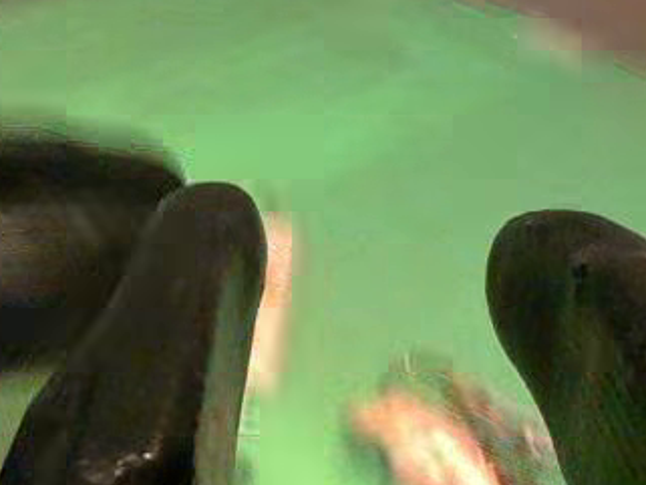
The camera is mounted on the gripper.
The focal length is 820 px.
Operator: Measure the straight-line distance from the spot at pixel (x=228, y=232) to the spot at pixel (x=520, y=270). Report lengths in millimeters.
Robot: 34
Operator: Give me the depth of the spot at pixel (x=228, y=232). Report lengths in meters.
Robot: 0.083
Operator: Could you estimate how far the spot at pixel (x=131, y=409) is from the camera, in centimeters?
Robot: 6.1
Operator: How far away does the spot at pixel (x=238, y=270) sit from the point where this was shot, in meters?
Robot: 0.081
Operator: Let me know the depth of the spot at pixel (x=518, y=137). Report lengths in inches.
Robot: 17.4
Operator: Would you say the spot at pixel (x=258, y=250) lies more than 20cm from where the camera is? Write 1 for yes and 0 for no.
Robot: 0
